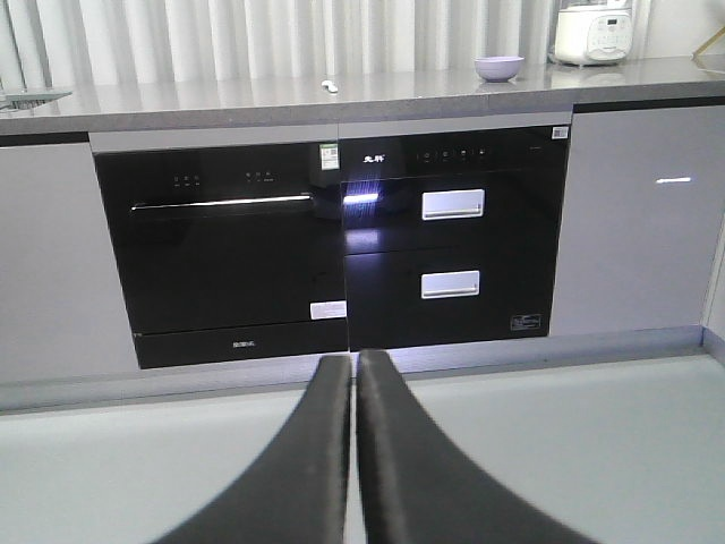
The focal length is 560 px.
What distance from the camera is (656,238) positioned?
1.559 meters

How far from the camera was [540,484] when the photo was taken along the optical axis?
4.227 feet

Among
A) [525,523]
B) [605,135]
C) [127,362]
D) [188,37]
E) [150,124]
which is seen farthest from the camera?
[188,37]

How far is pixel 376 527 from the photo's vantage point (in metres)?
0.089

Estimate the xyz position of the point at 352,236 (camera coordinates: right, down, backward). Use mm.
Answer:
(8, -33, -1485)

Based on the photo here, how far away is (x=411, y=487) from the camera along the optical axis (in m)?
0.070

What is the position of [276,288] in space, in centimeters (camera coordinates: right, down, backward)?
(-19.8, 10.8, -152.3)

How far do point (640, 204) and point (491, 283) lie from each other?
0.443 meters

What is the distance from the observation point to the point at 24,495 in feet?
4.326

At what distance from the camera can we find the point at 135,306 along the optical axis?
1.502m

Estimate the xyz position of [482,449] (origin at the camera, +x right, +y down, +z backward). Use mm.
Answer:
(326, 495, -1397)

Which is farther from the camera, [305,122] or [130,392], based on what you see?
[130,392]

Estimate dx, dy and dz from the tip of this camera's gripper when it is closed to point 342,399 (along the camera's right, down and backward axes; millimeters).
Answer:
(-1, -4, 24)

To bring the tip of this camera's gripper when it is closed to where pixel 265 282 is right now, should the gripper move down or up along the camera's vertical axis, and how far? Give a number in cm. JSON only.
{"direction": "down", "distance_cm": 6.1}

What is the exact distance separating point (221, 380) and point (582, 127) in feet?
3.935

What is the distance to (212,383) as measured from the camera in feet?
5.394

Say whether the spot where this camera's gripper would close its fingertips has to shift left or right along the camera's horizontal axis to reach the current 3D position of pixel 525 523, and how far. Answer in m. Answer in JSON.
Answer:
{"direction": "right", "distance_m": 0.019}

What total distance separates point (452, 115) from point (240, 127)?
20.23 inches

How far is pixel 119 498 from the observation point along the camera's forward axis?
4.277 feet

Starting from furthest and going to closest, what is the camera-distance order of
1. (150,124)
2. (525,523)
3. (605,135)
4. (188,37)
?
(188,37) → (605,135) → (150,124) → (525,523)

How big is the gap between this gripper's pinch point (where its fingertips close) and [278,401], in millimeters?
1553

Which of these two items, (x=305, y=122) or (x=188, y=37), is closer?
(x=305, y=122)

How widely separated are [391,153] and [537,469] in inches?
32.76

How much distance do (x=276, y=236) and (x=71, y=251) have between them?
1.677ft

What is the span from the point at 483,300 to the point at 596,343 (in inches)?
15.66

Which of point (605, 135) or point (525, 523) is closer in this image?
point (525, 523)

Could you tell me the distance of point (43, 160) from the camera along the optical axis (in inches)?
52.34
